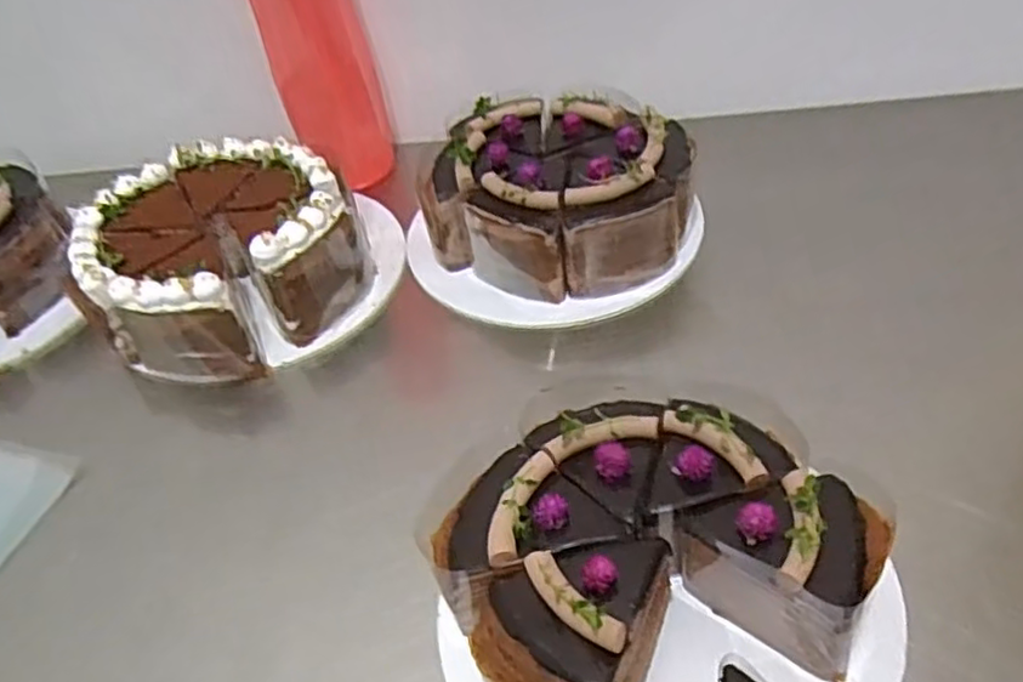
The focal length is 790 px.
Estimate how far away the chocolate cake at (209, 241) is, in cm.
53.5
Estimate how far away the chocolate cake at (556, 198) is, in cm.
54.7
